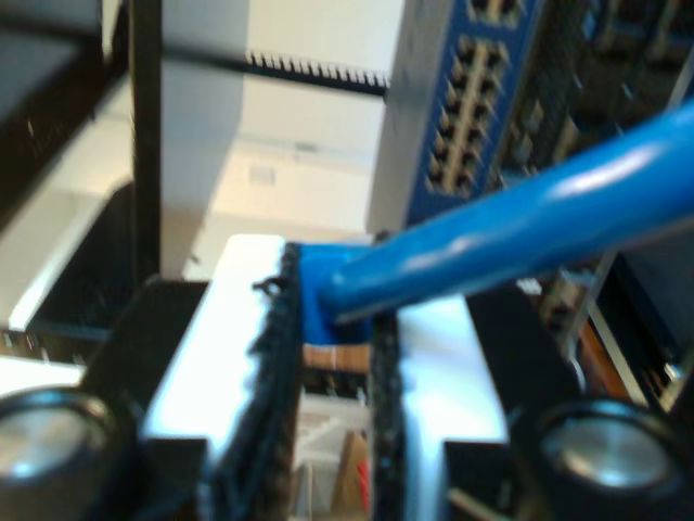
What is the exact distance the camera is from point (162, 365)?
74mm

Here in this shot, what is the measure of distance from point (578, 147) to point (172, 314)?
330mm

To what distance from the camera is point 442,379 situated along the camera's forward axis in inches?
2.88

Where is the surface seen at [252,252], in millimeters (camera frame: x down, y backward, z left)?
(-1, -101, 16)

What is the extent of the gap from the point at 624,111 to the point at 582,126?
0.87 inches

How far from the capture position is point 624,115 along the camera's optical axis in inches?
14.20

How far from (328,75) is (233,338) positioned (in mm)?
846

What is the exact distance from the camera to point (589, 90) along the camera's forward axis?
355mm

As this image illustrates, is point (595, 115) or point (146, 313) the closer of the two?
point (146, 313)

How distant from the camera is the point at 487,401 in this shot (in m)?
0.07

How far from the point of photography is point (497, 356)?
7.7 centimetres

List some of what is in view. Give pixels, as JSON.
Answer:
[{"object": "bright blue cable", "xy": [519, 223]}]

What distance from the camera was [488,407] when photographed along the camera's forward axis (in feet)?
0.23

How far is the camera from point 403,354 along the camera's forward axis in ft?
0.26

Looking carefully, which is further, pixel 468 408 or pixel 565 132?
pixel 565 132

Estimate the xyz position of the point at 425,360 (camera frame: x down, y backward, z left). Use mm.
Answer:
(12, -76, -8)

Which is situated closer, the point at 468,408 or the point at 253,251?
the point at 468,408
